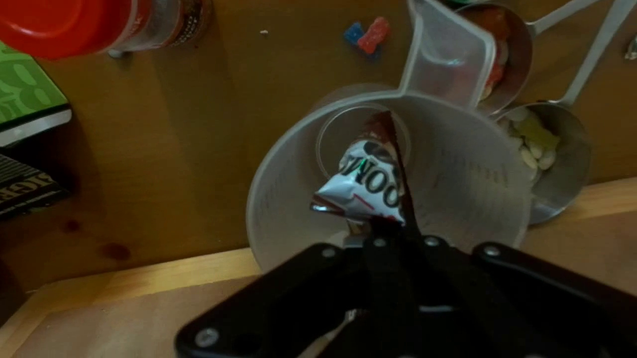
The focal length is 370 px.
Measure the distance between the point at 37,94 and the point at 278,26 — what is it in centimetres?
17.5

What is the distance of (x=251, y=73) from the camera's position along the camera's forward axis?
269mm

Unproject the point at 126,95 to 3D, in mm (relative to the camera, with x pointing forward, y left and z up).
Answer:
(278, 149, 65)

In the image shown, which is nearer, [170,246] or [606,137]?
[606,137]

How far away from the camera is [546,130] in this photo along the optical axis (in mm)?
258

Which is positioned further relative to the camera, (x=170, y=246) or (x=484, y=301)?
(x=170, y=246)

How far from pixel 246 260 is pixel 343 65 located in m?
0.175

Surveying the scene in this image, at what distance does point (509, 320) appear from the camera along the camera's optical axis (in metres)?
0.081

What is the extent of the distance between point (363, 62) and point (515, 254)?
0.185 metres

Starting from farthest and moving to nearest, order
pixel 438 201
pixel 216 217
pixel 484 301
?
pixel 216 217, pixel 438 201, pixel 484 301

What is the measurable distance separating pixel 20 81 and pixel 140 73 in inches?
2.94

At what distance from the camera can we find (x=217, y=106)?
0.279m

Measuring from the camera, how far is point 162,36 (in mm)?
194

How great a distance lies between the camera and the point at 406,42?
25.7 cm

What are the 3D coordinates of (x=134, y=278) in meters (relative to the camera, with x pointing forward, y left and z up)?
(0.319, 0.163, -0.085)

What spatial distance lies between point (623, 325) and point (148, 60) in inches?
11.62

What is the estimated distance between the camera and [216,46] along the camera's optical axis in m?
0.262

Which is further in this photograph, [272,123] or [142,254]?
[142,254]

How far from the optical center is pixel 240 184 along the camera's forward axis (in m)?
0.305

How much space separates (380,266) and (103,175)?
0.282 m

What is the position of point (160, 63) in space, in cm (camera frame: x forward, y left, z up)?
(26.8, 11.8, 8.7)

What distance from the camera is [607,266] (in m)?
0.217

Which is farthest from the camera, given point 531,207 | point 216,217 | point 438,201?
point 216,217
